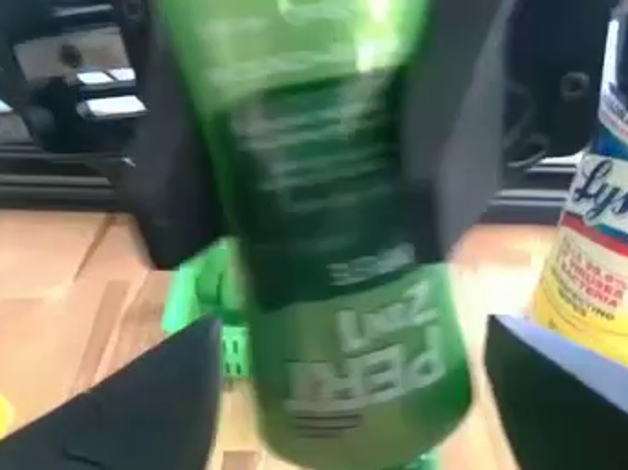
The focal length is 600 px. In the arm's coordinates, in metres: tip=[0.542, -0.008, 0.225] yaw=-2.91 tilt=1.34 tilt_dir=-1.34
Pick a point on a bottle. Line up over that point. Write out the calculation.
Bottle: pixel (324, 216)
Going straight down, the gripper lands at: (365, 333)
Error right in the picture ≈ -0.009 m
Error up in the picture ≈ -0.006 m (as if seen from straight overhead; perspective puts the point's pixel above the landing spot)
Picture right, in the arm's axes = (cos(yaw), sin(yaw)) = (cos(-2.91), sin(-2.91)) = (-0.973, -0.230)
Picture up, in the arm's axes = (-sin(yaw), cos(yaw)) = (0.230, -0.973)
Move = error right × picture right + error up × picture up = -0.009 × (-0.973, -0.230) + (-0.006) × (0.230, -0.973) = (0.007, 0.008) m
Goal = tip + move = (0.542, -0.008) + (0.007, 0.008) = (0.549, 0.000) m
Distance to move = √(0.007² + 0.008²) = 0.011 m
Lined up before moving (within 0.02 m)? 0.011 < 0.02, so yes
